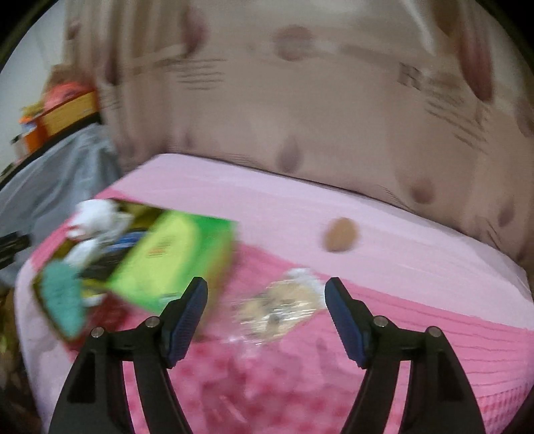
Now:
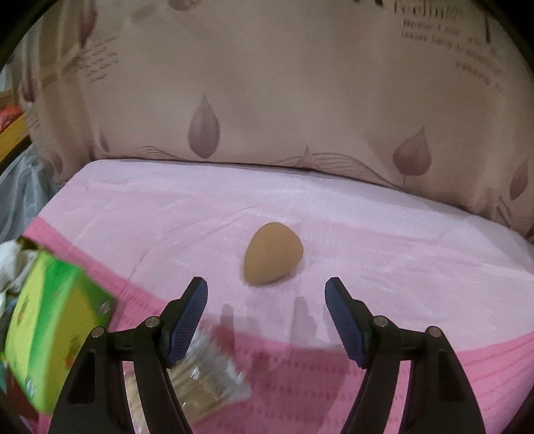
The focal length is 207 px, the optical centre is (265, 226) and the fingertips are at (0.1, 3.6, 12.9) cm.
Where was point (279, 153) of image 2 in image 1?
[340, 178]
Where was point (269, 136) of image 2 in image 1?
[335, 166]
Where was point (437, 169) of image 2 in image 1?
[439, 200]
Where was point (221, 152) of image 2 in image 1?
[300, 171]
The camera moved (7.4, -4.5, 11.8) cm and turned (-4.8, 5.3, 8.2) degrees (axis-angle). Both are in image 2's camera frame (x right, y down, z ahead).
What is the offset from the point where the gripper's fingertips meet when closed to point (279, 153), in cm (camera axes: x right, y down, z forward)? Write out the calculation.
In image 1: (340, 178)
Lens distortion: too large to triangulate
Depth ≈ 25.3 cm
Right of the camera ≈ 1.8 cm
Down from the camera ≈ -9.3 cm
From the fingertips = (right, down, depth) - fingertips = (1.8, -9.3, 25.3) - (0.1, 3.6, 12.9) = (1.7, -12.9, 12.4) cm
Between the fingers? no
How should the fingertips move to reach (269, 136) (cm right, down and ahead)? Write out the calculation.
In image 1: (335, 166)
Lens distortion: too large to triangulate
Depth ≈ 24.1 cm
Right of the camera ≈ 0.4 cm
Down from the camera ≈ -11.2 cm
From the fingertips = (right, down, depth) - fingertips = (0.4, -11.2, 24.1) - (0.1, 3.6, 12.9) = (0.3, -14.8, 11.2) cm
Between the fingers? no
